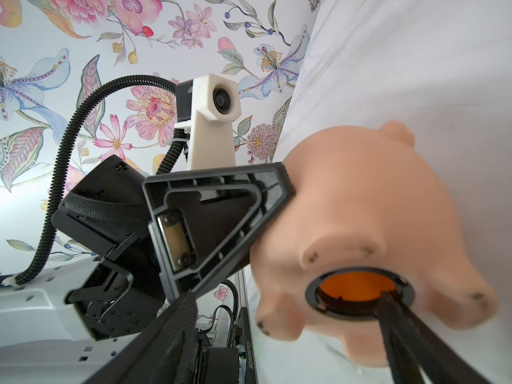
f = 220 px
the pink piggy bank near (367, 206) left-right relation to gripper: Right.
